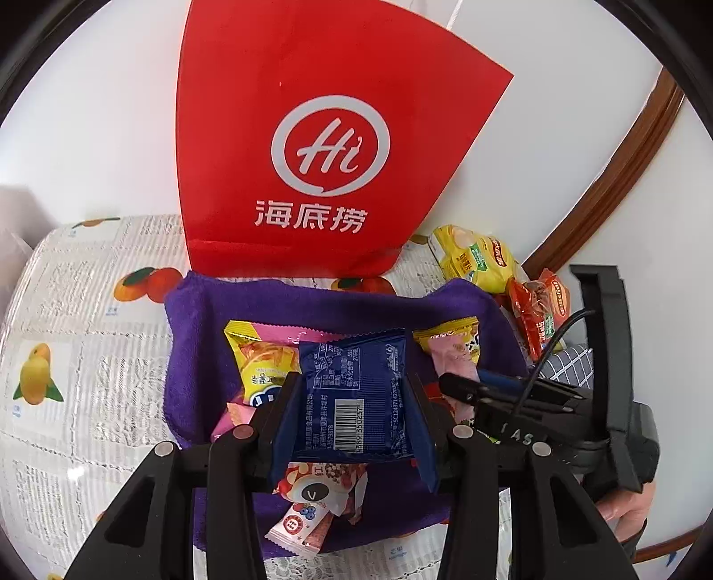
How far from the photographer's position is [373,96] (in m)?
0.136

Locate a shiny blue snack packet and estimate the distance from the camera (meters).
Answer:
(354,394), 0.109 meters

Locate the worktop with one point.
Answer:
[89, 321]

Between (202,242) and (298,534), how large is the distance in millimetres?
242

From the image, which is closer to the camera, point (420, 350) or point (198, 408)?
point (198, 408)

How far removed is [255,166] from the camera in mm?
166

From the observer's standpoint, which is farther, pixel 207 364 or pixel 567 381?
pixel 567 381

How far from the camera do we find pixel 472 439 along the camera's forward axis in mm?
71

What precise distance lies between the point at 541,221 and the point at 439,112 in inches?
18.44

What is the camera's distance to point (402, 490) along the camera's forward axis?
18.9cm

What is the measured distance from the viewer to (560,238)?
0.482m

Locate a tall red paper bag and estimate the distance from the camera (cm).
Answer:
[321, 134], 15.5 cm

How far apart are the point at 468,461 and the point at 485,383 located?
169mm

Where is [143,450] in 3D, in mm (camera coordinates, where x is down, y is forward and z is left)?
(108, 143, 160)

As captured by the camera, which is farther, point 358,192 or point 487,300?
point 487,300

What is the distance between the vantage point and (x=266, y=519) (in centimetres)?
14.5

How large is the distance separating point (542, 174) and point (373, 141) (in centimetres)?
38.9

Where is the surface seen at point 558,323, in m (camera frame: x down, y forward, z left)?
(0.023, 0.361, -0.344)

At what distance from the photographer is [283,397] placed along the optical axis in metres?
0.096

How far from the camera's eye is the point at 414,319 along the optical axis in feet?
0.925
